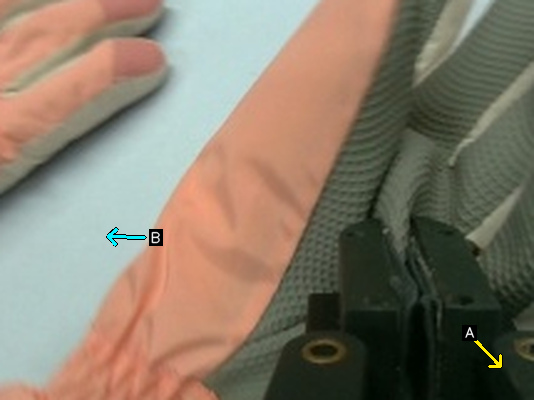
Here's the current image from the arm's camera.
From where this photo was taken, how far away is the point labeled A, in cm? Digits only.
6.2
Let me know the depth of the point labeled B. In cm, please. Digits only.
19.9
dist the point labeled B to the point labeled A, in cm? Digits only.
16.1
